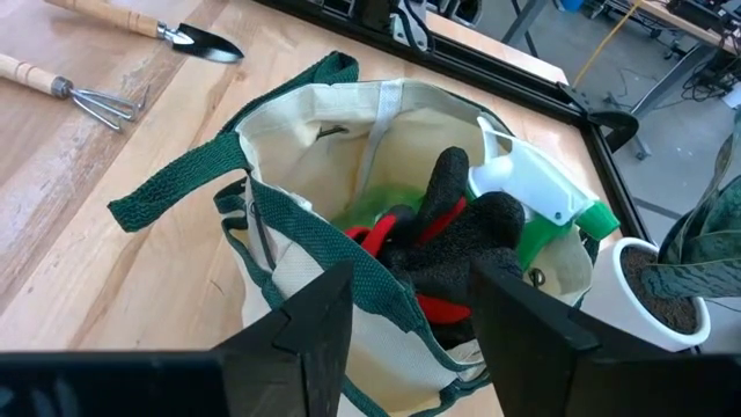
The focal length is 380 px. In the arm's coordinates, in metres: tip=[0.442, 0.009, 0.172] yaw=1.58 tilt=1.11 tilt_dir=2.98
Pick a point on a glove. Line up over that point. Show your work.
Glove: at (456, 232)
Spot straight below the gripper: (371, 323)
Error right in the image ≈ 0.038 m
Error up in the image ≈ 0.047 m
Image right, in the arm's axes = (cos(yaw), sin(yaw)) = (cos(1.58), sin(1.58)) = (-0.009, 1.000)
Image up, in the arm's axes = (-sin(yaw), cos(yaw)) = (-1.000, -0.009)
Move = error right · image right + error up · image up = 0.038 · (-0.009, 1.000) + 0.047 · (-1.000, -0.009) = (-0.047, 0.038) m
New position = tip + move = (0.442, 0.009) + (-0.047, 0.038) = (0.395, 0.047) m
Distance to move = √((-0.047)² + 0.038²) = 0.060 m
Lined up already (within 0.02 m)? 0.060 ≥ 0.02, so no
